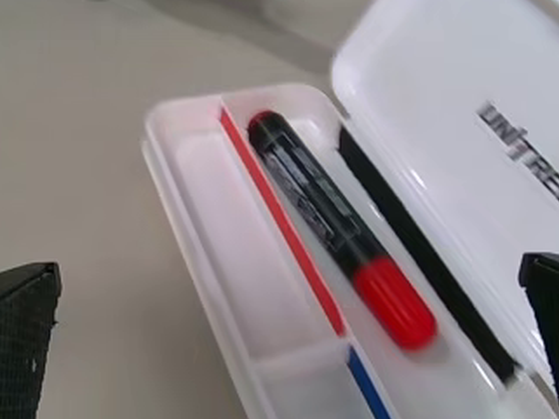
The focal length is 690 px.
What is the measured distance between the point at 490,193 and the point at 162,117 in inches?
5.50

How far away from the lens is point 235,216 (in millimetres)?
281

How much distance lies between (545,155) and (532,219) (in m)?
0.023

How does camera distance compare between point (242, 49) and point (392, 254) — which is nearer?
point (392, 254)

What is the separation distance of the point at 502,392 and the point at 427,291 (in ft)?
0.151

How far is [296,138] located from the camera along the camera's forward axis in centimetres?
29.3

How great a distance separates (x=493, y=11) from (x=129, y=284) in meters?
0.171

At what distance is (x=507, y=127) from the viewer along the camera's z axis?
0.255m

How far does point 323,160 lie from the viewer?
1.014 feet

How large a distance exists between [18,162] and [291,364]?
0.513 ft

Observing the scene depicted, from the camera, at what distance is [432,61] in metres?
0.283

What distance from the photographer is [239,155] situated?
297 mm

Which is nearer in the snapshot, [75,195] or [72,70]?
[75,195]

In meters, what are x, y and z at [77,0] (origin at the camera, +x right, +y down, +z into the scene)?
(-0.115, -0.119, 0.388)

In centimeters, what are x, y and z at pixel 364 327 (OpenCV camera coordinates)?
(3.1, 4.3, 25.0)

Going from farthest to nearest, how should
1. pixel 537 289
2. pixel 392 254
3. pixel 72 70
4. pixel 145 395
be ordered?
pixel 72 70 > pixel 392 254 > pixel 145 395 > pixel 537 289

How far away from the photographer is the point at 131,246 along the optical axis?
0.271m

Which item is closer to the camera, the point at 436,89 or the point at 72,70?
the point at 436,89

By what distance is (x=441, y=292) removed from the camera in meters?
0.260

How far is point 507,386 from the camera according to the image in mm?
236

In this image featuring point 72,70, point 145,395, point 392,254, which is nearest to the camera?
point 145,395

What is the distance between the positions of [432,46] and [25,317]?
233 millimetres

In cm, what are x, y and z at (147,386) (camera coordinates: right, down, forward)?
(-4.5, 6.0, 22.9)
